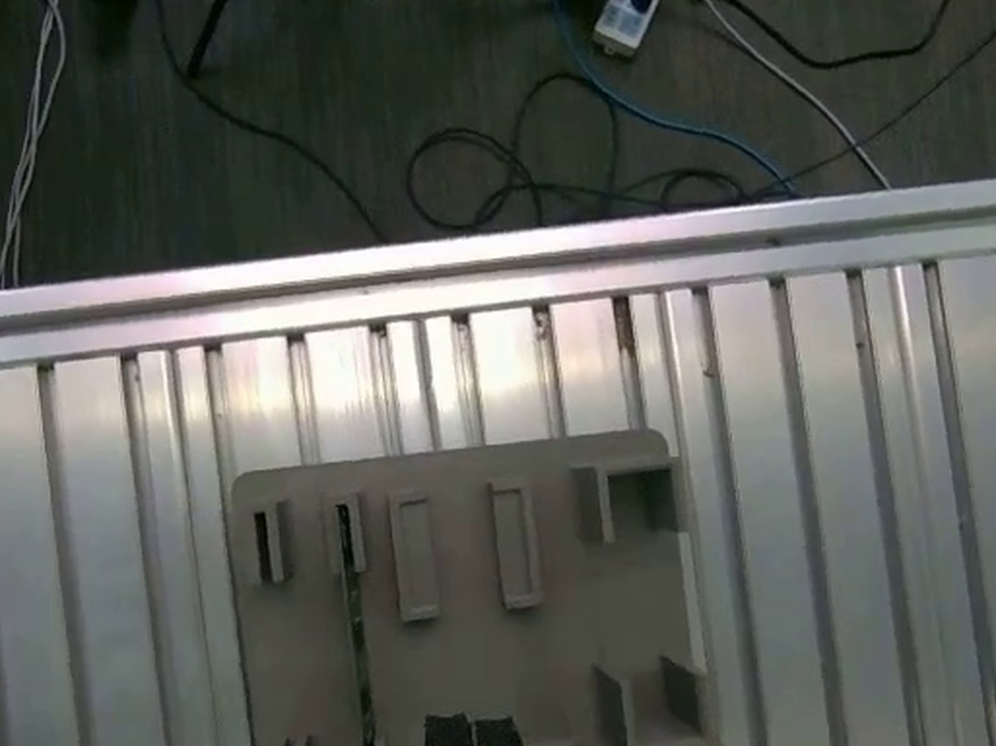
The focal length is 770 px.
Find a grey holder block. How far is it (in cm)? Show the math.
Pixel: (653, 712)
Edges: (598, 717), (707, 701)
Span in the image = sqrt((707 - 598)**2 + (717 - 701)**2) = 110 px
Real span ~ 5.1 cm
Distance = focal length * real span / span in the image = 770 * 5.1 / 110 = 35.7 cm
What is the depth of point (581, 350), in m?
0.374
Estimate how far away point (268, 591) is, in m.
0.357
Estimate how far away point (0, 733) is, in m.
0.357
